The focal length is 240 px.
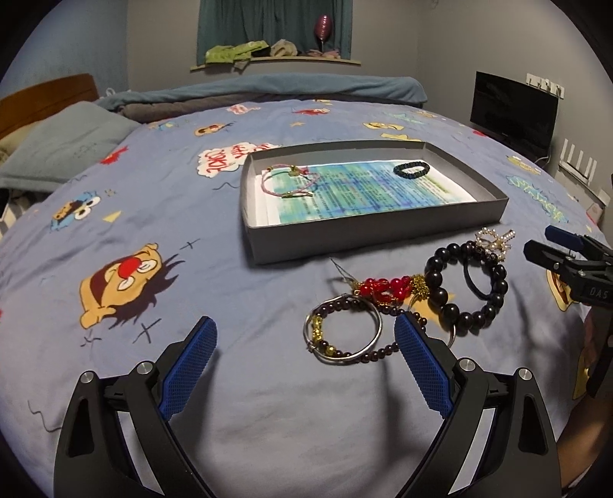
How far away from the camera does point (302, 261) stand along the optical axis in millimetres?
185

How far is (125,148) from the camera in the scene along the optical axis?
0.479m

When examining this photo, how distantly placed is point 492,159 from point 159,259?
687 mm

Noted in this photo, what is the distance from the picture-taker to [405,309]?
0.151 m

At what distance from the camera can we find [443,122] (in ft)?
2.465

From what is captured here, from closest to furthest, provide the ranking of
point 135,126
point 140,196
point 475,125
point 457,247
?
point 457,247, point 140,196, point 135,126, point 475,125

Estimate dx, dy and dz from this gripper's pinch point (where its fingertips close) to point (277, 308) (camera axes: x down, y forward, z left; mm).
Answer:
(2, 21, 19)

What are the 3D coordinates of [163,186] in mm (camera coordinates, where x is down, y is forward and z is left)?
(-101, 298, 216)

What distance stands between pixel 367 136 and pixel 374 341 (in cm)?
45.5

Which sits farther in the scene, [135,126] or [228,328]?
[135,126]

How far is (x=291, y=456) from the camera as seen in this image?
3.38 inches

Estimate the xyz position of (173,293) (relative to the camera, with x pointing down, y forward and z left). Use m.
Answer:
(0.030, 0.155, 0.100)

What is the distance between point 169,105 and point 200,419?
1.219 metres

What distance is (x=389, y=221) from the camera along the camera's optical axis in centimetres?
17.9

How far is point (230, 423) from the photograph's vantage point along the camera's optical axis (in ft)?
0.312

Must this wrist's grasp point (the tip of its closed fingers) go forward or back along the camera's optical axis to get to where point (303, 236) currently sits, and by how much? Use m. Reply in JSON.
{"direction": "forward", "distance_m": 0.042}

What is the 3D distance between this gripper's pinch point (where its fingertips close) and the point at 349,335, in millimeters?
32

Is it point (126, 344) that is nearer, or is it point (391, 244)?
point (126, 344)

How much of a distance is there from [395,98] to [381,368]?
135.6 cm

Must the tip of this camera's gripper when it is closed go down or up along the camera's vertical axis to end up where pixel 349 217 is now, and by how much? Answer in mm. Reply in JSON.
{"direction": "up", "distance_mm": 61}

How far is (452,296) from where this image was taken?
158 millimetres

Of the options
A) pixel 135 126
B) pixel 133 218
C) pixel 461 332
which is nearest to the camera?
pixel 461 332

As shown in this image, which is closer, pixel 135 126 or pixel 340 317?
pixel 340 317

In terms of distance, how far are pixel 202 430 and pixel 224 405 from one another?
0.069 feet

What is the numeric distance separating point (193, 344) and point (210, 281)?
88mm

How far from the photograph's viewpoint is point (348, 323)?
0.145 m

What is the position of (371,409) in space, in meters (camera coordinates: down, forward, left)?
(0.085, 0.105, -0.035)
